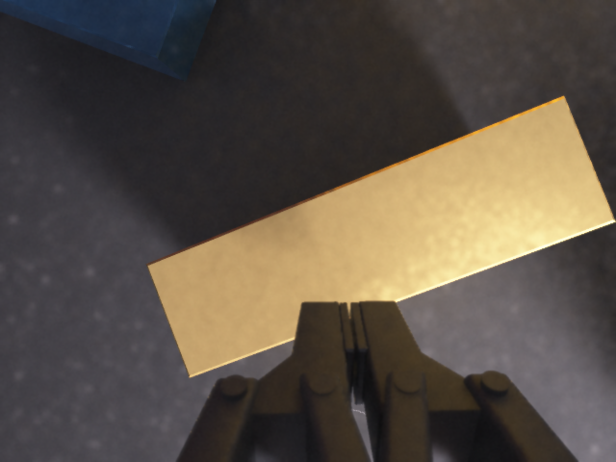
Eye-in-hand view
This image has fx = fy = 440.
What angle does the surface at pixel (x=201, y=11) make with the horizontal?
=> 90 deg
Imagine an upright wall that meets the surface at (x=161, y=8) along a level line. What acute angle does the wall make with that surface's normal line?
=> 0 deg
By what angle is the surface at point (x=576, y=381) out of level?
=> 0 deg
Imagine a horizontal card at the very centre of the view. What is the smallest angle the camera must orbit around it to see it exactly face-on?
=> 6 deg
